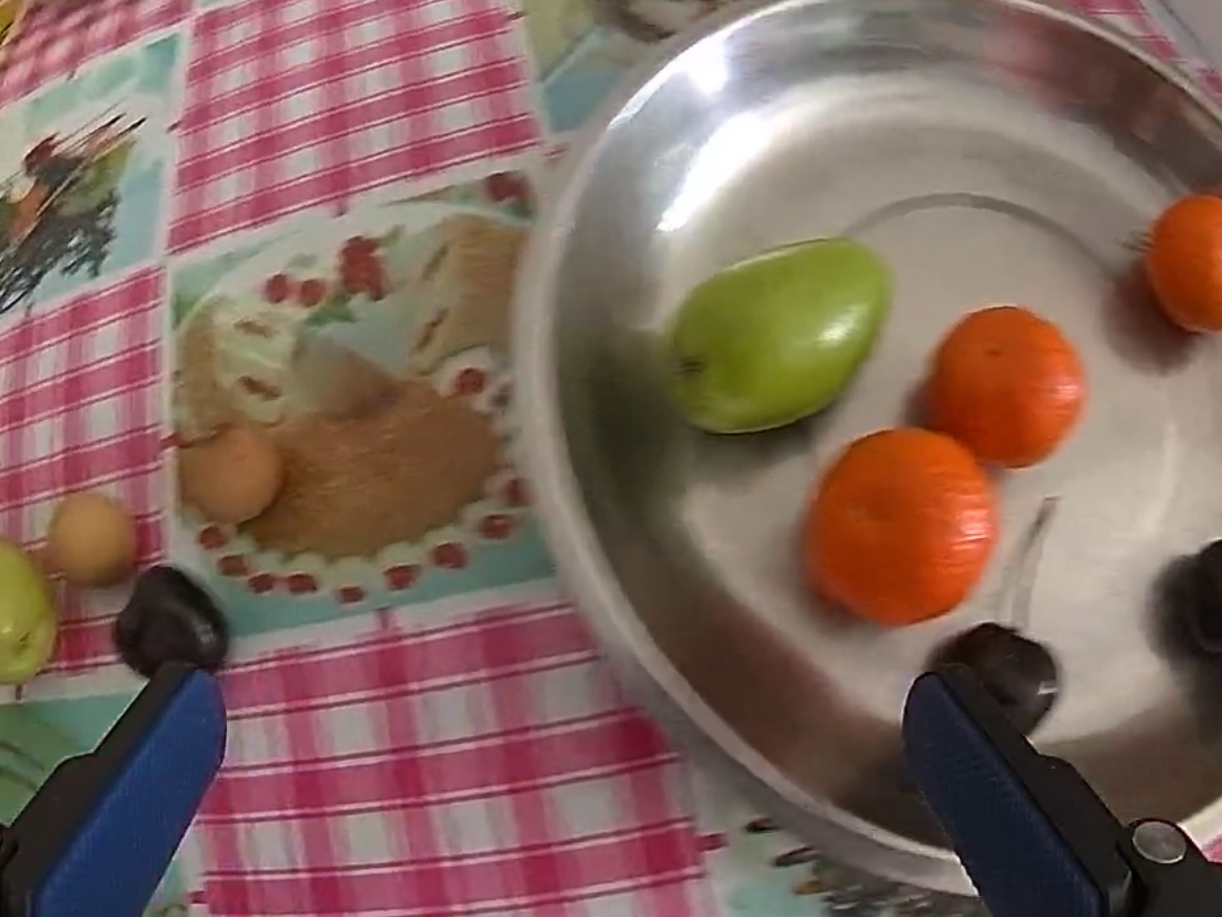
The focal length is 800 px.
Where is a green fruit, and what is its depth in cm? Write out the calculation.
Pixel: (770, 340)
Edges: (754, 258), (809, 414)
Apparent span = √((809 - 754)² + (414 - 258)²) = 165 px
Physical span ≈ 3.5 cm
Distance = focal length · physical span / apparent span = 800 · 3.5 / 165 = 17.0 cm
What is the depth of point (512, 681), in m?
0.173
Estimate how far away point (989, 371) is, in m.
0.152
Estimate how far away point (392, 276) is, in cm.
21.2
